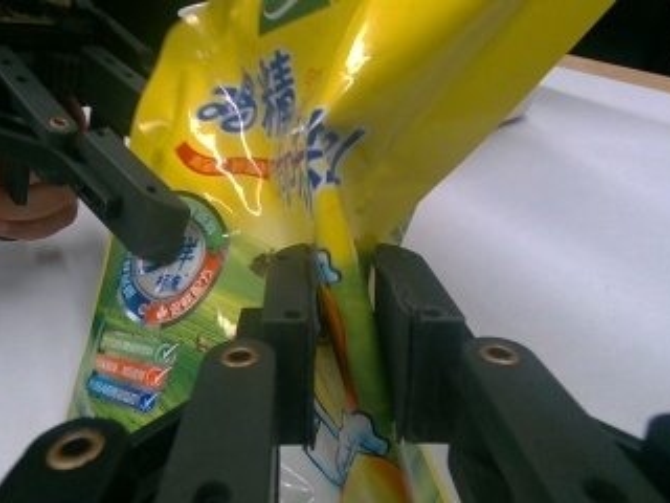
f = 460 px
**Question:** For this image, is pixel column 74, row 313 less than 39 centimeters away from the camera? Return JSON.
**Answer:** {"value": true}

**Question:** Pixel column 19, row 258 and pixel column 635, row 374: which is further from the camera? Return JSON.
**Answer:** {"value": "pixel column 19, row 258"}

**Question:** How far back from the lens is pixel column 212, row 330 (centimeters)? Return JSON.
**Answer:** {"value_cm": 12.0}

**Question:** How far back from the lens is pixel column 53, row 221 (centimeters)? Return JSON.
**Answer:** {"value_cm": 20.7}

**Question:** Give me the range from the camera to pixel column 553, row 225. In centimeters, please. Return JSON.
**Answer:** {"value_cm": 25.1}

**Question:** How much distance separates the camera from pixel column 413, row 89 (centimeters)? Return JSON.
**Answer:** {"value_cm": 8.4}

